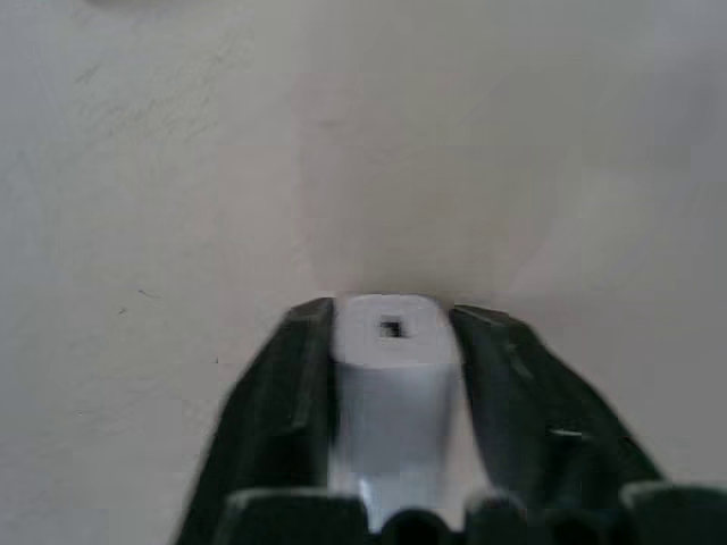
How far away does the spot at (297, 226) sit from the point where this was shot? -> 10 cm
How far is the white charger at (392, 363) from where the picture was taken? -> 8 cm
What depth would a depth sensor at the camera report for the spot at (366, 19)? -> 9 cm
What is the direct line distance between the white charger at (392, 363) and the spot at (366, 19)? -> 7 cm
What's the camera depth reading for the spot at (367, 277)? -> 11 cm
